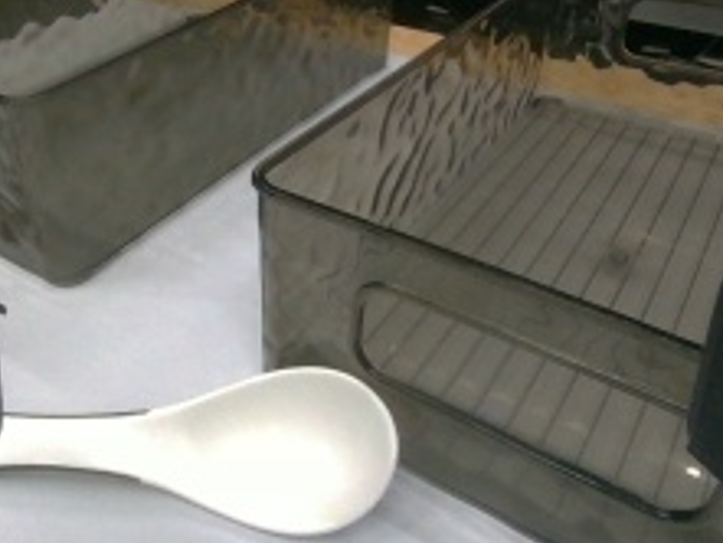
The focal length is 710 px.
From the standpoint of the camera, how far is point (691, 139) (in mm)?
363

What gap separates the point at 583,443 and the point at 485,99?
16.1 centimetres

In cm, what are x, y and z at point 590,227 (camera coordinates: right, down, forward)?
(9.1, -1.8, 30.0)

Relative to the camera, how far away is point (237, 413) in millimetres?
190

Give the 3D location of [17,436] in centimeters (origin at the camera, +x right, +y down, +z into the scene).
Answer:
(-9.2, 4.5, 18.2)

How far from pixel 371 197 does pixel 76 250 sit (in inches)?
4.24

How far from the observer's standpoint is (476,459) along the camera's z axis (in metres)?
0.185

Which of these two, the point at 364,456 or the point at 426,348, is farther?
the point at 426,348

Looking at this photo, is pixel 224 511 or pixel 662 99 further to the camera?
pixel 662 99

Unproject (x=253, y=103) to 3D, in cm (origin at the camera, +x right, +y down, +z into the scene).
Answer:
(-4.8, -7.5, 31.2)

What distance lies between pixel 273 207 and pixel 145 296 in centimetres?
10.2

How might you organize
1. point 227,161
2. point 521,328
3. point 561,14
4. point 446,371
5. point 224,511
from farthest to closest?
point 561,14 → point 227,161 → point 446,371 → point 224,511 → point 521,328

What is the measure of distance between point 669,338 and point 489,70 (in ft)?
0.644

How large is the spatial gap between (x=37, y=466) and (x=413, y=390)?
0.337 ft

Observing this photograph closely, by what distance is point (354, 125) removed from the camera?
0.698 feet

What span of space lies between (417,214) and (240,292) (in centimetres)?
7.9

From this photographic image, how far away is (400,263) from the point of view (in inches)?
6.30

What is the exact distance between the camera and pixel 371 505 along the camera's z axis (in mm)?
175

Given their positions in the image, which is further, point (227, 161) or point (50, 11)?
point (50, 11)

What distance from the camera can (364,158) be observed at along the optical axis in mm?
227

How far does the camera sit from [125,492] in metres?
0.189

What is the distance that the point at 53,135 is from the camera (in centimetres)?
21.9

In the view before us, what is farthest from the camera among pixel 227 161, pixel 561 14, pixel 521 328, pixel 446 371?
pixel 561 14
